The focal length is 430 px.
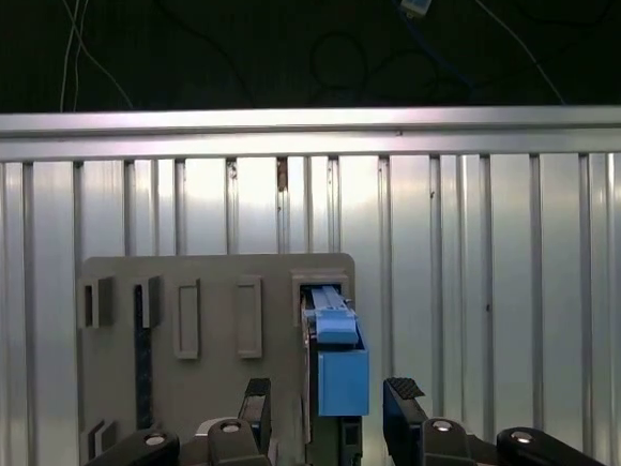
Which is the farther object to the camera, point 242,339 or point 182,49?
point 182,49

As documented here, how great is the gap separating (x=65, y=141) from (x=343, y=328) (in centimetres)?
27.7

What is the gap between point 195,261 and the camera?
31.7 cm

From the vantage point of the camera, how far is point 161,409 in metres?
0.316

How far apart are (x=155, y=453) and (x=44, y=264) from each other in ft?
0.920

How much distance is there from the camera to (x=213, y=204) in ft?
1.069

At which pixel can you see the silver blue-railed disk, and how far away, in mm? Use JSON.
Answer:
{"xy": [342, 375], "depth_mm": 170}

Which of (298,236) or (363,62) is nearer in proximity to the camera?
(298,236)

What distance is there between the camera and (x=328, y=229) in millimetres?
329

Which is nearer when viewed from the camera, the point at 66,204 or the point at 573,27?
the point at 66,204

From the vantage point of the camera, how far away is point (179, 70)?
1.111 m

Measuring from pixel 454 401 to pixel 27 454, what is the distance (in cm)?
33.3

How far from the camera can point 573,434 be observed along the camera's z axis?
1.087ft

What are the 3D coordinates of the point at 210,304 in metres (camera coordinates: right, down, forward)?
(-0.075, 0.054, 0.316)

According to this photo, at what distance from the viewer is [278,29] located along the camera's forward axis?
111.3cm

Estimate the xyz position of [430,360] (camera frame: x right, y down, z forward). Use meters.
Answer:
(0.093, 0.099, 0.330)

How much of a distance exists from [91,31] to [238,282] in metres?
1.125

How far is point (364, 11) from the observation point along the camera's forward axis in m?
1.119

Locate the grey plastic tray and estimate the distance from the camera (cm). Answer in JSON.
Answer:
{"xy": [213, 282], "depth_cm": 31.7}
